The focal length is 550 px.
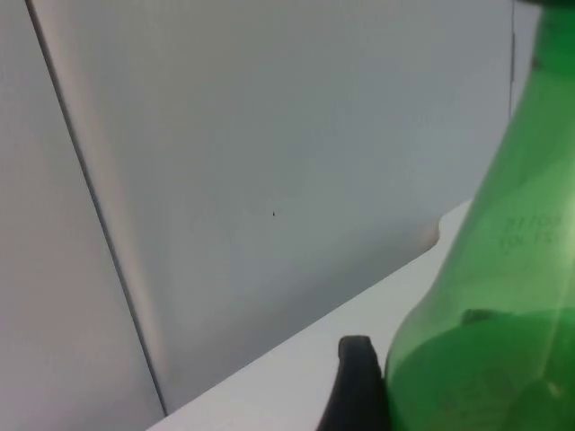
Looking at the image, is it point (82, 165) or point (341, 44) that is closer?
point (82, 165)

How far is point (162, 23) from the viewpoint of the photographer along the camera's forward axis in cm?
29.0

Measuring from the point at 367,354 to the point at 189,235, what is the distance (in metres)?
0.251

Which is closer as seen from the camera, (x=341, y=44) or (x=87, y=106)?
(x=87, y=106)

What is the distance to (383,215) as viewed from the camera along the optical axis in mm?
460

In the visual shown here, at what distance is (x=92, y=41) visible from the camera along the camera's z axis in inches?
10.68

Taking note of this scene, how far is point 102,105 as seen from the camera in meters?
0.284

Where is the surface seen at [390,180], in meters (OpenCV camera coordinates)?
(0.081, -0.036, 0.452)

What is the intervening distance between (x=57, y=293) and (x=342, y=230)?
8.53 inches

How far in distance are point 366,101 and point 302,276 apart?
13.9cm

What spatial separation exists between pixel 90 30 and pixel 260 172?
136 millimetres

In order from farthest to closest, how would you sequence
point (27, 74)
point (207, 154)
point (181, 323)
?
1. point (181, 323)
2. point (207, 154)
3. point (27, 74)

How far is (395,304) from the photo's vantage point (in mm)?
387

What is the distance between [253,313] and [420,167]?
0.630ft

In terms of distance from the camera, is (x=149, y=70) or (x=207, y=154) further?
(x=207, y=154)

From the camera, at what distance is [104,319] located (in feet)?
1.057

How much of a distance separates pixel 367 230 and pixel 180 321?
0.175 meters

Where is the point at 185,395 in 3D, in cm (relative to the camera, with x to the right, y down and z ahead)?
(-7.0, 11.3, 36.9)

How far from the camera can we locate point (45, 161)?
0.903 feet

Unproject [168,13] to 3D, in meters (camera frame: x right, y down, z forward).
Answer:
(-0.064, -0.110, 0.290)

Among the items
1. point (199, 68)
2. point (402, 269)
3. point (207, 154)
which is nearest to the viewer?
point (199, 68)

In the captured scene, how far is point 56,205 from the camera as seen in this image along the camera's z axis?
0.285 meters

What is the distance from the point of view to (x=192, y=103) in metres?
0.316
